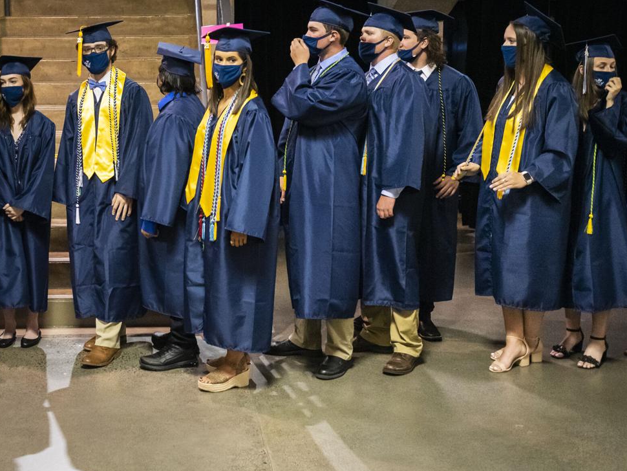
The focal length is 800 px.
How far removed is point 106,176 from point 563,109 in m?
2.20

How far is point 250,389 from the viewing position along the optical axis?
3.60 m

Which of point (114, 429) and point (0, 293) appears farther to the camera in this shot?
point (0, 293)

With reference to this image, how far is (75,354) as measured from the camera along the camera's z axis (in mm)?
4082

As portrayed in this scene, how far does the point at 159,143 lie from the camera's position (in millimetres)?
3668

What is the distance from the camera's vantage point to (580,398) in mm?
3545

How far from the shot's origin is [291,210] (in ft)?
12.2

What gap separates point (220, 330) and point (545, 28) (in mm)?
2040

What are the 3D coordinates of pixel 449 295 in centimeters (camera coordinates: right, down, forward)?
(75, 33, 438)

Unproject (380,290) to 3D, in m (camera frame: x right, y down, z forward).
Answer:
(0.32, 0.26, 3.78)

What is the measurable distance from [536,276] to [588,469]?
112 centimetres

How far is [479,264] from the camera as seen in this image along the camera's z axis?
13.2 ft

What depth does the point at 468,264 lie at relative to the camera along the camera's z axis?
7341 mm

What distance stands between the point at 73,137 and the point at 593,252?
2.65 m

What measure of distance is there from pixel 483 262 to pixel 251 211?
133 centimetres

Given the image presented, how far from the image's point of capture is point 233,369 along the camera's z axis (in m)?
3.62

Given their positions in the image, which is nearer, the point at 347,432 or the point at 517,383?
the point at 347,432

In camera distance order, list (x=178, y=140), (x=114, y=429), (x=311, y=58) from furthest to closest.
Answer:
1. (x=311, y=58)
2. (x=178, y=140)
3. (x=114, y=429)

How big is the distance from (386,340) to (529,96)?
4.78 ft

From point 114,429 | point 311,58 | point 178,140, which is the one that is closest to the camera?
point 114,429

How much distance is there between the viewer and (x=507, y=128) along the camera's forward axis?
379cm

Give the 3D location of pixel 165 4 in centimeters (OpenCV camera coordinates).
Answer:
(-135, -211, 727)
